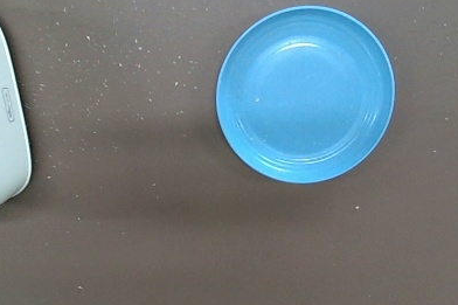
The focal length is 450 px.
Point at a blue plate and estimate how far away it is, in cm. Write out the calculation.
Location: (305, 95)
Opposite edges: (241, 158), (369, 30)
Apparent size = √((369 − 241)² + (158 − 30)²) = 181 px
True size ≈ 19.7 cm
Distance from the camera = focal length × true size / apparent size = 450 × 19.7 / 181 = 49.0 cm
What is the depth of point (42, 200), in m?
0.572
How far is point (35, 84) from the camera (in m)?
0.528
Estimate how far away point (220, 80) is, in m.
0.500
